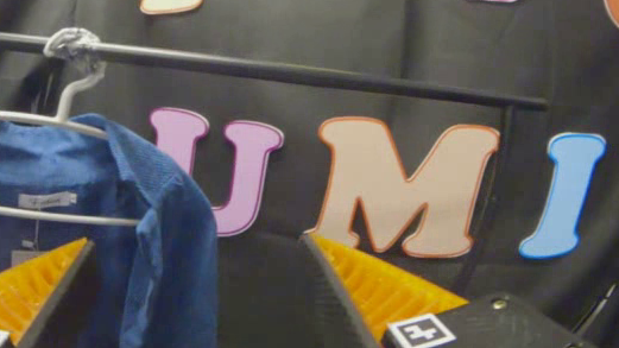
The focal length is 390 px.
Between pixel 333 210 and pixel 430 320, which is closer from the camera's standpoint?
pixel 430 320

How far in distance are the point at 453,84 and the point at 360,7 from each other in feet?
0.849

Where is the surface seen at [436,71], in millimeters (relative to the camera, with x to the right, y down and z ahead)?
(258, -205, 688)

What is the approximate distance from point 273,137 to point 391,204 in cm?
26.7

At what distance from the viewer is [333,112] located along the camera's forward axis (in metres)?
0.701

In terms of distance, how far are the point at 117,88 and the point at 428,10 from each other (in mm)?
718

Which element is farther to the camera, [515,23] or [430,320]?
[515,23]

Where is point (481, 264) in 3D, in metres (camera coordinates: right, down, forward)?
(0.366, 0.227, 0.713)

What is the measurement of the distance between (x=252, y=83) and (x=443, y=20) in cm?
42.4

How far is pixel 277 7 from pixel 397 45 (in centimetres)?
26.9

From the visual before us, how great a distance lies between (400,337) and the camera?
0.085 metres

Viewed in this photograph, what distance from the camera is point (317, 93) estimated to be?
0.702 metres

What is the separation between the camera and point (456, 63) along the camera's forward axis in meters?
0.683

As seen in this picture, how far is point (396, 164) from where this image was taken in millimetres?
684

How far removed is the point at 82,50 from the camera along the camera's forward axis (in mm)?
252

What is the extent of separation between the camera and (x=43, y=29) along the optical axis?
678mm

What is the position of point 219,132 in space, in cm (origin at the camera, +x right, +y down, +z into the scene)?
(-17.9, -9.3, 73.1)

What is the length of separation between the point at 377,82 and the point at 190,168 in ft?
1.688

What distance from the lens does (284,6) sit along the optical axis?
2.362 feet

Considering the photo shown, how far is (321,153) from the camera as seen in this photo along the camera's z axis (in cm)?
70.8
